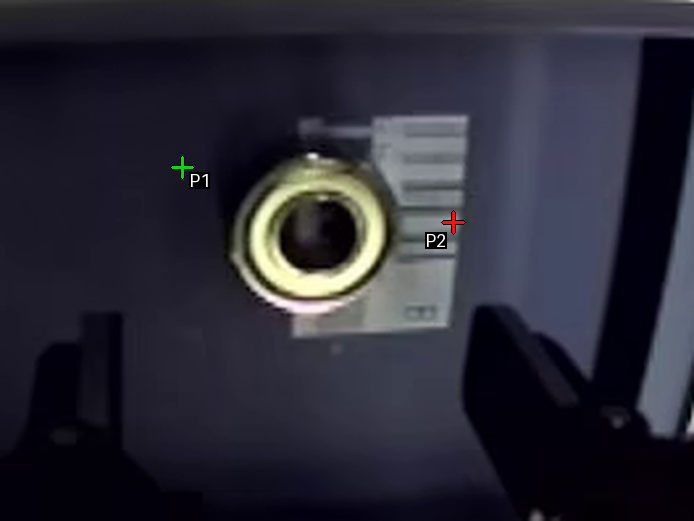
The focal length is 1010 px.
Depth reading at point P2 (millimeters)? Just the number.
217
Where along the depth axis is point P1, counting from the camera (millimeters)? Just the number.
201
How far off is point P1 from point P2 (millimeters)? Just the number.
59
